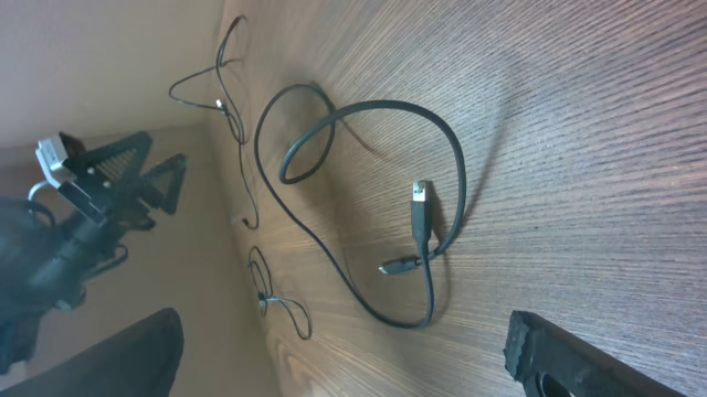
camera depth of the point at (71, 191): 339 millimeters
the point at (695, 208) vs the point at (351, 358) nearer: The point at (695, 208)
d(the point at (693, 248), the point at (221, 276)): 933 millimeters
